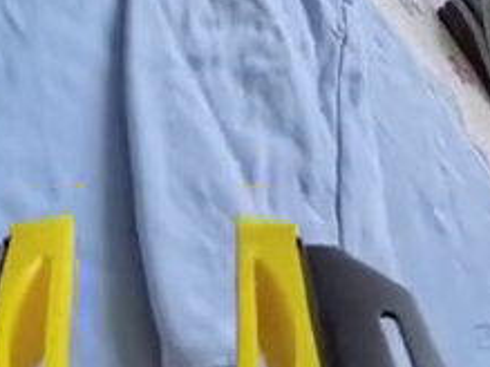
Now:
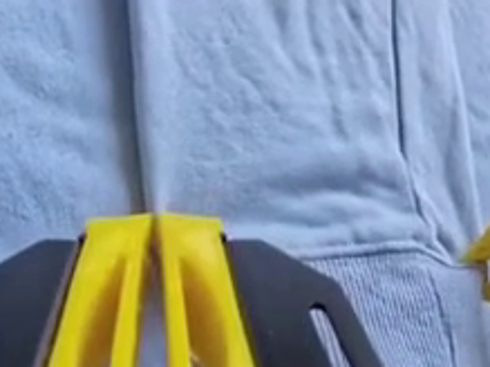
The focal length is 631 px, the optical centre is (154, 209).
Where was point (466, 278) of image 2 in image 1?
out of view
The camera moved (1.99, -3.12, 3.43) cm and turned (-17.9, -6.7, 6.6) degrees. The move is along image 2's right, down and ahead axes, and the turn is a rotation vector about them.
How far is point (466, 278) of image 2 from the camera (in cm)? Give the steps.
Match in image 1: out of view, so can't triangulate
Depth by eye ≈ 34.6 cm
